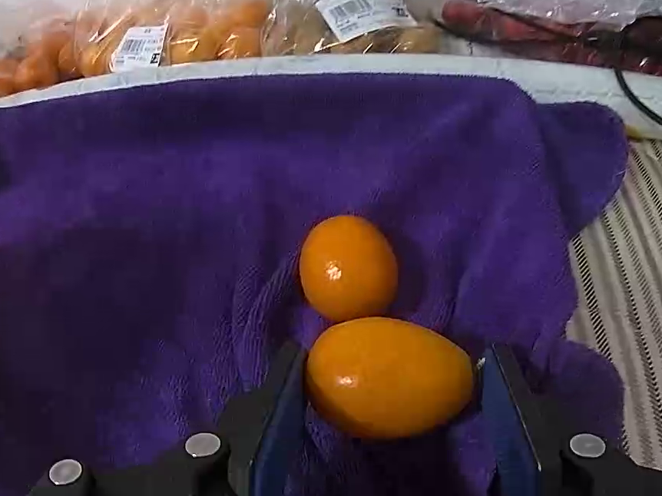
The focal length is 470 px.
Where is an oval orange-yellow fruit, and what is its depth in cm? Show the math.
Position in the image: (378, 376)
Edges: (389, 319), (389, 438)
Span in the image = 438 - 319 = 119 px
True span ≈ 2.9 cm
Depth = focal length · true span / span in the image = 470 · 2.9 / 119 = 11.5 cm
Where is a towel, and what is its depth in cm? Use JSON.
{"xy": [136, 223], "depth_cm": 19.2}
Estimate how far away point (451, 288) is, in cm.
15.8
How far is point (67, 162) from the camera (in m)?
0.23
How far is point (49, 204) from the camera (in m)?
0.21
